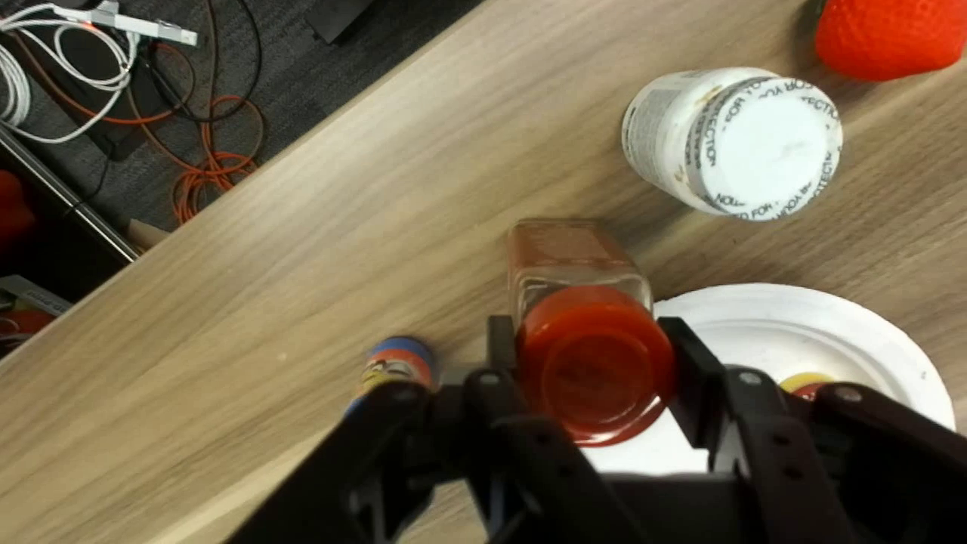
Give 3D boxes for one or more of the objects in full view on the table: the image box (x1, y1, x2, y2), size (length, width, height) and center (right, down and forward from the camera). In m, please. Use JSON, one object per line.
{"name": "white pill bottle", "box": [622, 67, 843, 221], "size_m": [0.044, 0.040, 0.084], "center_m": [0.077, -0.048, 0.193]}

